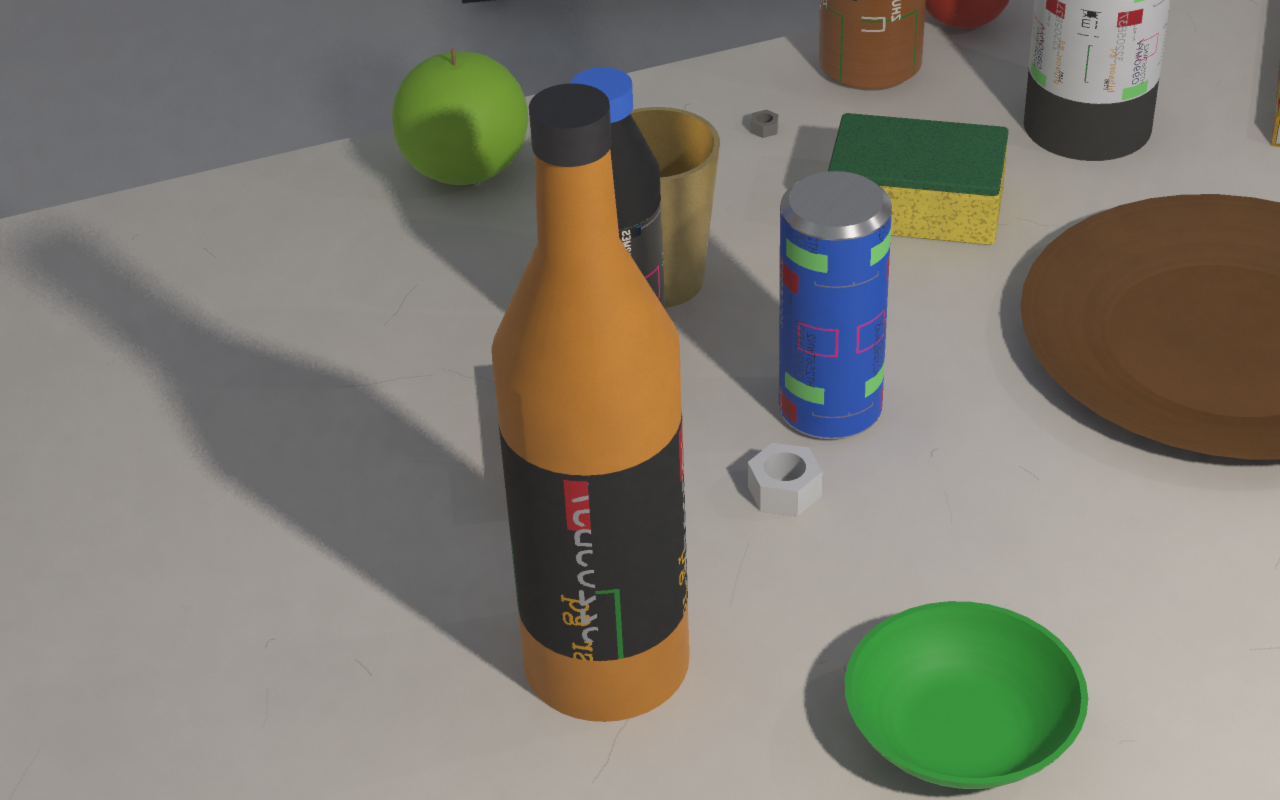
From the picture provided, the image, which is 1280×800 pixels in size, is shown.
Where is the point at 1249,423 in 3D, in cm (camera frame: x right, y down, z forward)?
(30.6, 1.2, 110.2)

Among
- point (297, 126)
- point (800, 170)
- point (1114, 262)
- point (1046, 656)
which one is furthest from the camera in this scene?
point (297, 126)

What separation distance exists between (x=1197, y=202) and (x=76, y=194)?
78.28 inches

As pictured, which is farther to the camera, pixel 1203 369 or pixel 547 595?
pixel 1203 369

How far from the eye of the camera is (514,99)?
1.262 m

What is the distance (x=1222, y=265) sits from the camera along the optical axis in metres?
1.204

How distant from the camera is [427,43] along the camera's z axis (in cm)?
315.6

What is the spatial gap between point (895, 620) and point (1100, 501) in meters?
0.153

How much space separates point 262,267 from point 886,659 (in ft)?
1.501

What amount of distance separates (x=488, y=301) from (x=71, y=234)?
25.6cm

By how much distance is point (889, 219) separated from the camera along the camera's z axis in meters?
1.039

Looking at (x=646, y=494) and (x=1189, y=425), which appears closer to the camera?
(x=646, y=494)

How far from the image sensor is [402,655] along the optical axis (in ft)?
3.325

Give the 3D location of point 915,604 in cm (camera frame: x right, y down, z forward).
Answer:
(12.9, 9.6, 102.6)

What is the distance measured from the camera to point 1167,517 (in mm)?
1064

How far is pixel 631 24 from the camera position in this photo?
10.418 feet

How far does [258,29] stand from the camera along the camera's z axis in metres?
3.202
